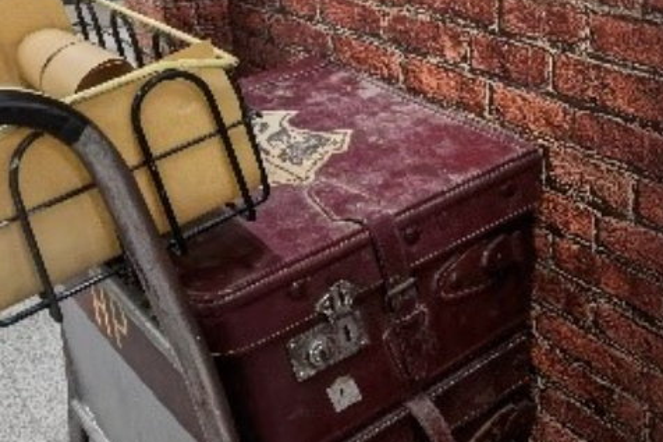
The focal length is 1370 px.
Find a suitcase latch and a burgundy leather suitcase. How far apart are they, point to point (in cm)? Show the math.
Suitcase latch: pixel (329, 333), depth ≈ 137.1 cm
Burgundy leather suitcase: pixel (361, 260), depth ≈ 137.5 cm
Gap across the image ≈ 8.0 cm
Depth gap = 137.5 − 137.1 = 0.4 cm
Total distance = √(gap across the image² + depth gap²) = √(8.0² + 0.4²) = 8.0 cm
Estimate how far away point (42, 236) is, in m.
1.199
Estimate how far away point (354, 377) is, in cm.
141.7
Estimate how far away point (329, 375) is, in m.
1.390
